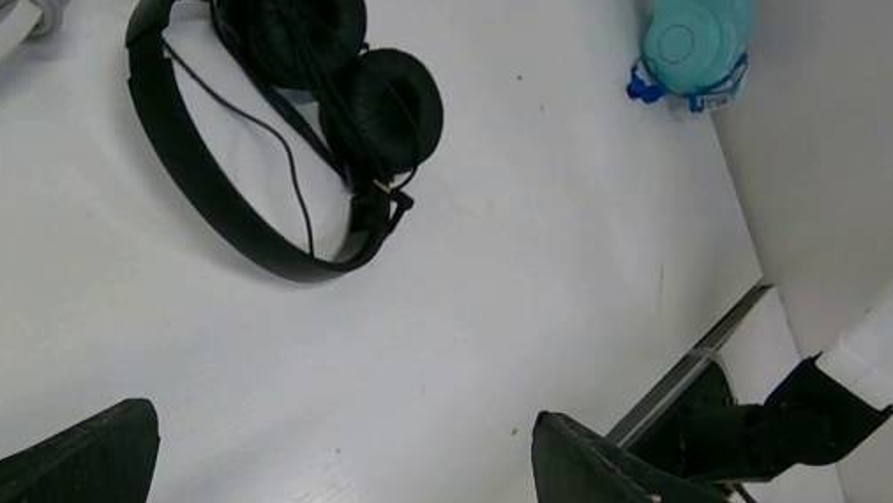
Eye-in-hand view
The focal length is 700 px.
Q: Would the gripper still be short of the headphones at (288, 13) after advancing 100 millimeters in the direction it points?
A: Yes.
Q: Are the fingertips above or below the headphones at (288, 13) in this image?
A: Below.
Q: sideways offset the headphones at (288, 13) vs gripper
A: 3.5 centimeters left.
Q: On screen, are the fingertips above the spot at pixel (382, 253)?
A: No.
